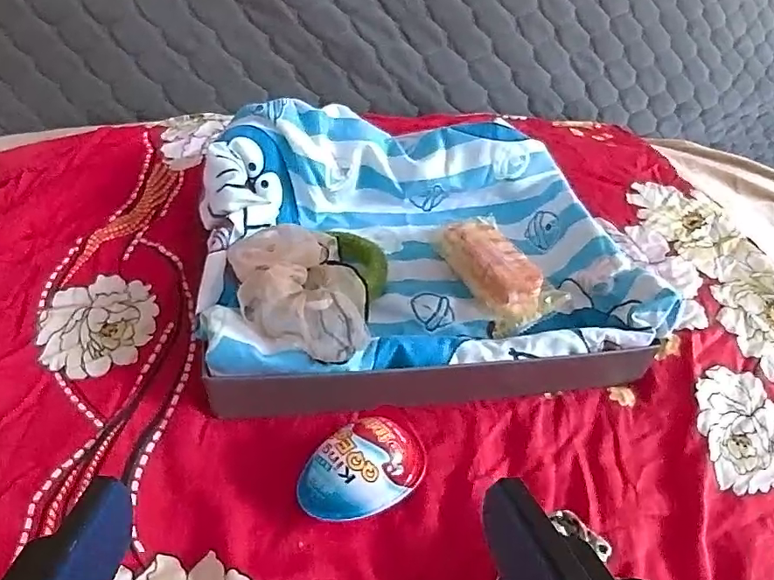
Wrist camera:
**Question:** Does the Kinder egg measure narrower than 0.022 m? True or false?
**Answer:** false

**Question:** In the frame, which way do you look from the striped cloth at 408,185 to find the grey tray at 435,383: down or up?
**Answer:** down

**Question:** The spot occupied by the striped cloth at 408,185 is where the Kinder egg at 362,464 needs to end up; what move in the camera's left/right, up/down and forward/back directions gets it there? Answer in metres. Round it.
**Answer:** right 0.06 m, up 0.19 m and forward 0.17 m

